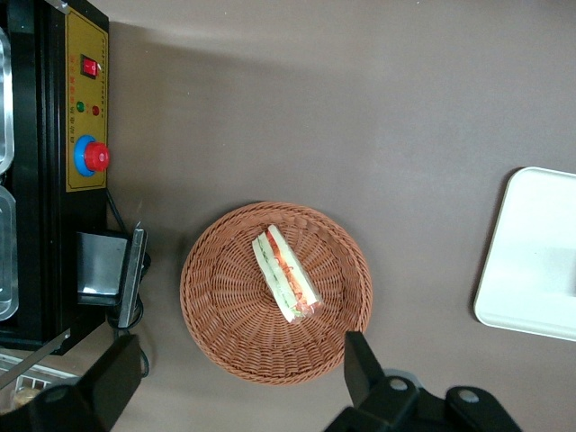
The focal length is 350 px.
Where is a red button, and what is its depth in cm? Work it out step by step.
Pixel: (96, 155)
Edge pixels: (96, 142), (96, 170)
Apparent size = 170 - 142 = 28 px
Physical size ≈ 3.9 cm
Distance from the camera = focal length * physical size / apparent size = 350 * 3.9 / 28 = 48.8 cm
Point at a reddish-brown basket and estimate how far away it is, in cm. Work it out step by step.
Pixel: (237, 324)
Edge pixels: (221, 365), (329, 220)
Apparent size = sqrt((329 - 221)^2 + (365 - 220)^2) = 181 px
Physical size ≈ 28.8 cm
Distance from the camera = focal length * physical size / apparent size = 350 * 28.8 / 181 = 55.7 cm
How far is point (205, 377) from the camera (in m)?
0.61
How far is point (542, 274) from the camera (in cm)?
56.4
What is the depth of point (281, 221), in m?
0.54
